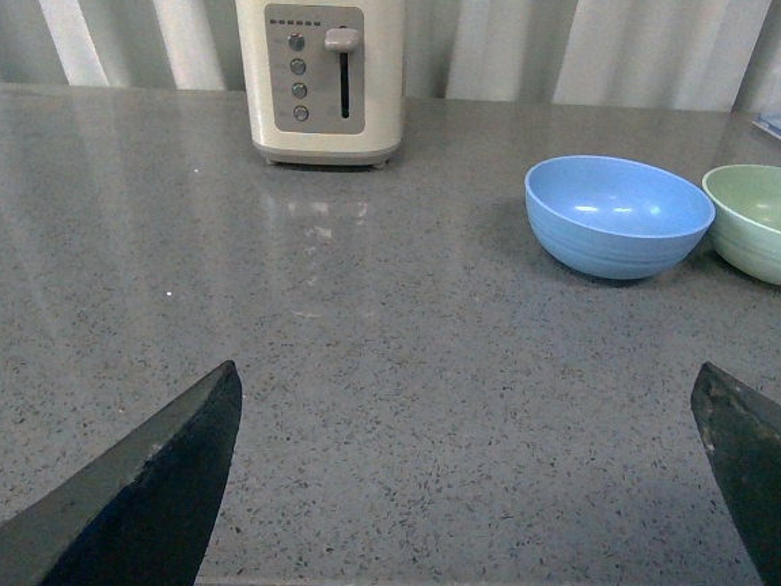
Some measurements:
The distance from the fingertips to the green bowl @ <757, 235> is 0.349 metres.
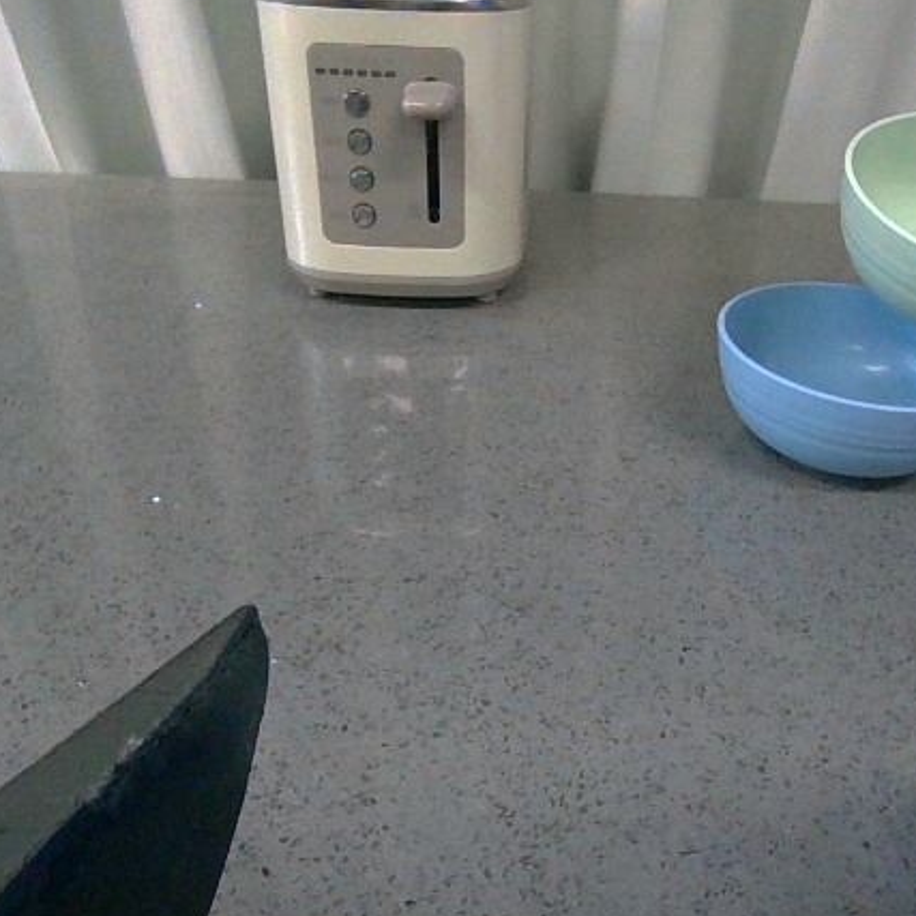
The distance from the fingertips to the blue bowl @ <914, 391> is 0.384 metres.
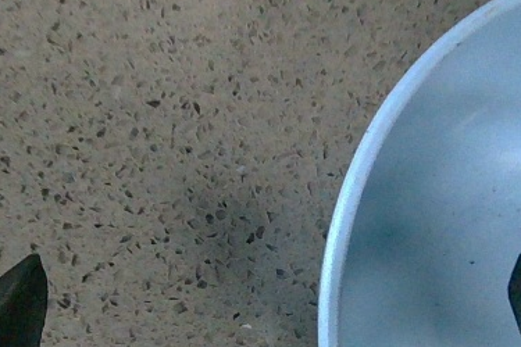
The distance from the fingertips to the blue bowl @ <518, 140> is 0.086 metres.
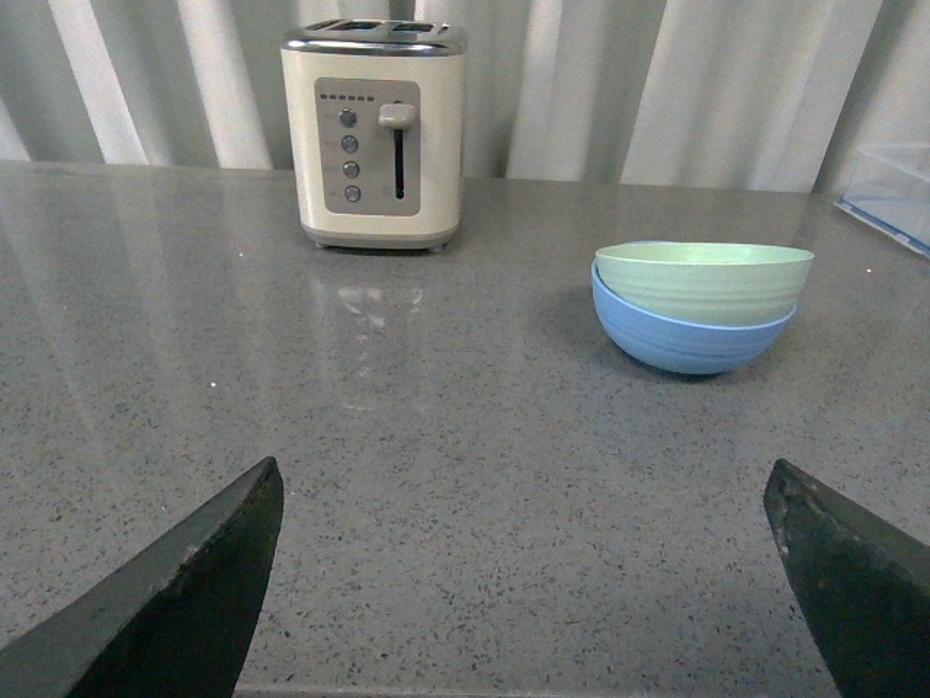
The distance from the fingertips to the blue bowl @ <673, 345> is 0.287 metres.
